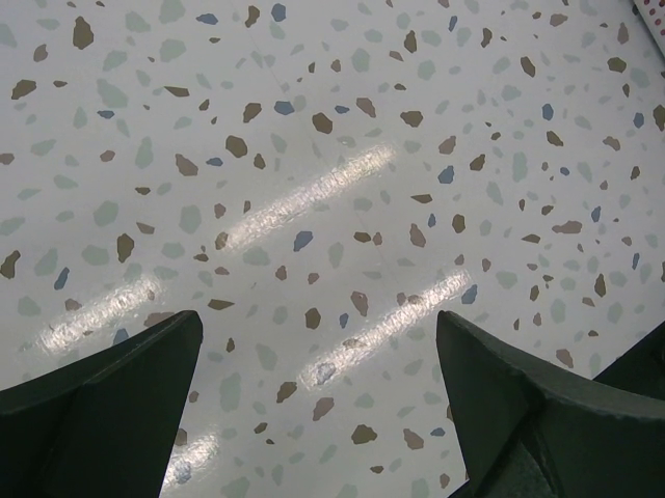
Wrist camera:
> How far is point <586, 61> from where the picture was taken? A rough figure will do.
Point <586, 61> lies at roughly 15 inches from the camera.
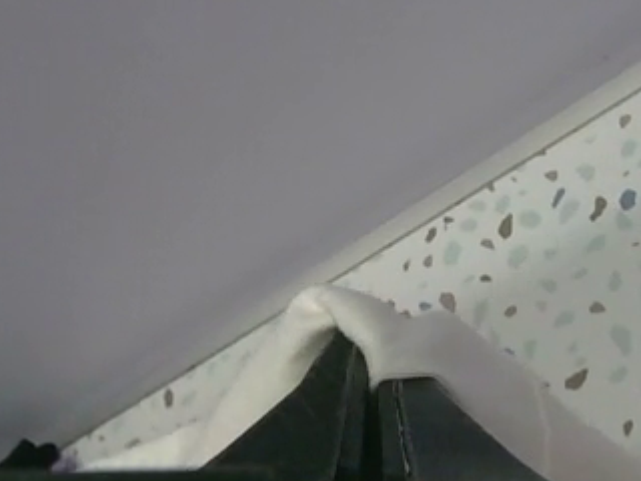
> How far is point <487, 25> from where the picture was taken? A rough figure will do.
Point <487, 25> lies at roughly 21 inches from the camera.
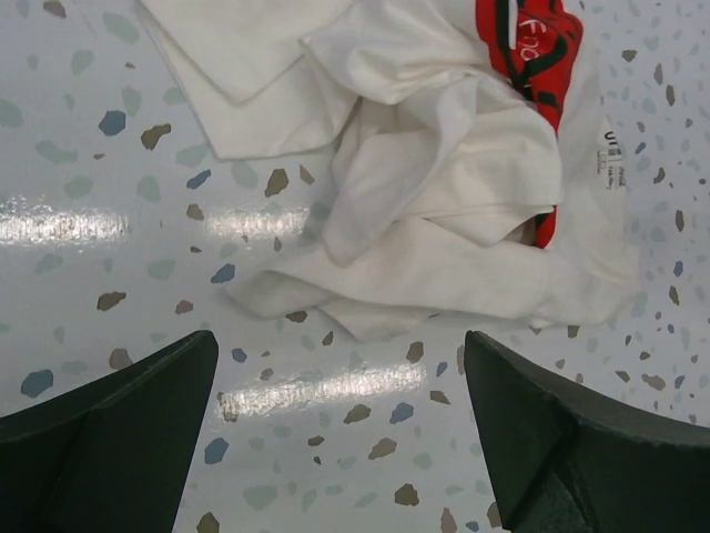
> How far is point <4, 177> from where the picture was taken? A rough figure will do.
Point <4, 177> lies at roughly 9 inches from the camera.
